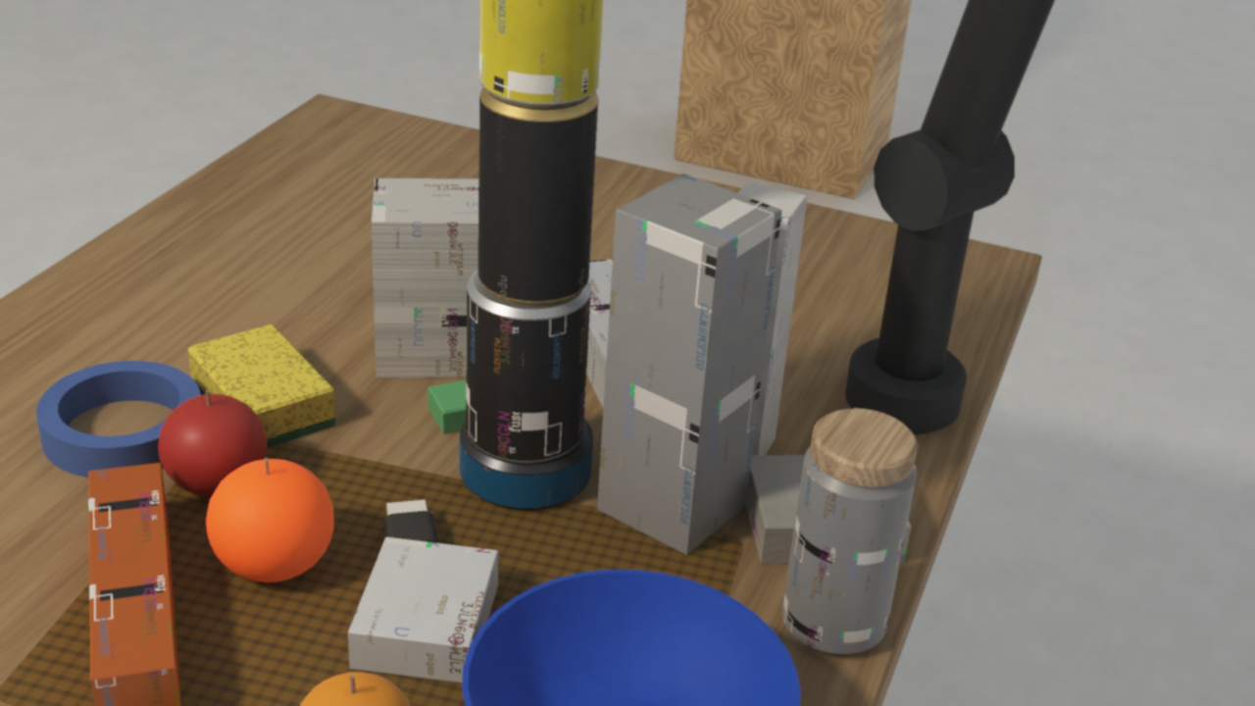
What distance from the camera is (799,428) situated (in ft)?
3.531

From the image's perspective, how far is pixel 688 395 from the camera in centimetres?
89.7

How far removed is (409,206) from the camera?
1055mm

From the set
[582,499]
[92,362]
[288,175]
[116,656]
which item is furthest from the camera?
[288,175]

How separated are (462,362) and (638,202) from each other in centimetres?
26.4

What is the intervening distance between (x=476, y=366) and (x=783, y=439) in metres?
0.239

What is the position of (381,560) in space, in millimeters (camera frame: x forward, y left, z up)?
(889, 140, -118)

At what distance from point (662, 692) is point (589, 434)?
0.206 metres

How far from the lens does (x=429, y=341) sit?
3.564 ft

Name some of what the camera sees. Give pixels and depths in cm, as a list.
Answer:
- sponge (266, 381): 103.0 cm
- can (535, 199): 86.9 cm

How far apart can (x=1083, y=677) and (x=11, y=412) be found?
1.226 m

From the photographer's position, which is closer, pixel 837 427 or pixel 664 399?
pixel 837 427

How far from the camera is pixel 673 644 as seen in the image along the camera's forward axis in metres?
0.852

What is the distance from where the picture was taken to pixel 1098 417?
2.233 metres

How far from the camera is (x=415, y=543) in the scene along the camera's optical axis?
90.3 cm

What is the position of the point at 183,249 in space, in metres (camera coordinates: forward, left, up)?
(1.239, 0.351, 0.082)

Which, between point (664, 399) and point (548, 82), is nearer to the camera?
point (548, 82)

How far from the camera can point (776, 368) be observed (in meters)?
1.008
